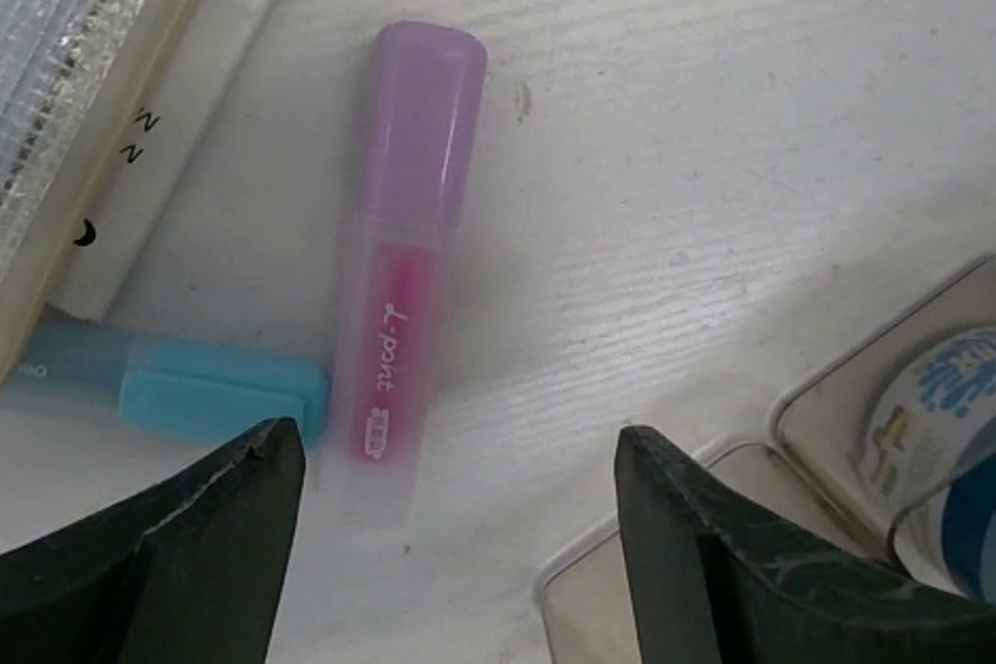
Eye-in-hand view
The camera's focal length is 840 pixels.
Input: If the picture were mirrored top-to-bottom, would the blue highlighter @ column 196, row 393 then sit nearer the top edge than the pink highlighter @ column 432, row 66?
Output: Yes.
Input: After turning this image a quarter turn clockwise, is the pink highlighter @ column 432, row 66 above or below the blue highlighter @ column 196, row 393?
Output: Below.
Input: If this photo were printed on thin paper and viewed through the back against a light, would the blue highlighter @ column 196, row 393 appear to the left or right of the pink highlighter @ column 432, row 66?
Output: Right.
